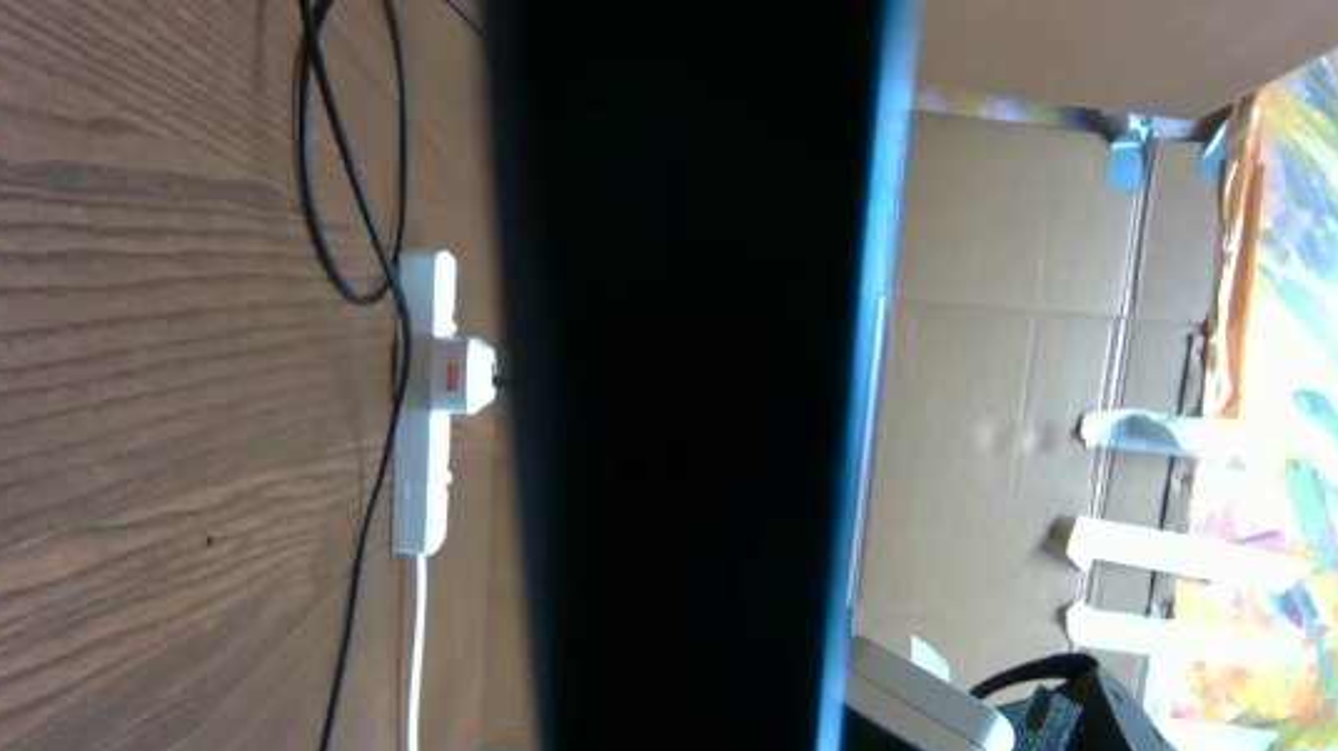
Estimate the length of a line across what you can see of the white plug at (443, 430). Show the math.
Real span ≈ 20.0 cm
Edges: (440, 546), (450, 256)
Span in the image = sqrt((450 - 440)^2 + (546 - 256)^2) = 290 px
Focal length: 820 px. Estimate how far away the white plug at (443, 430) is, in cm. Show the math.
Distance from the camera = focal length * real span / span in the image = 820 * 20.0 / 290 = 56.6 cm
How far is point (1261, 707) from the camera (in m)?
1.08
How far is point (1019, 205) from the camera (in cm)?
95.7
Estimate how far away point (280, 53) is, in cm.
33.3
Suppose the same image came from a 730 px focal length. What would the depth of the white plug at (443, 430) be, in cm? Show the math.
Distance from the camera = focal length * real span / span in the image = 730 * 20.0 / 290 = 50.3 cm
